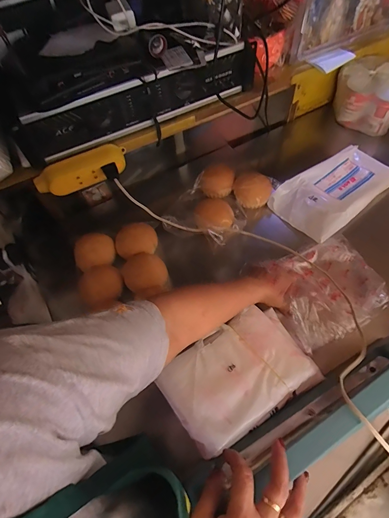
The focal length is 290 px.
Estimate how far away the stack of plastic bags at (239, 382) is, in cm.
45.8
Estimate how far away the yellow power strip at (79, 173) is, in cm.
56.6
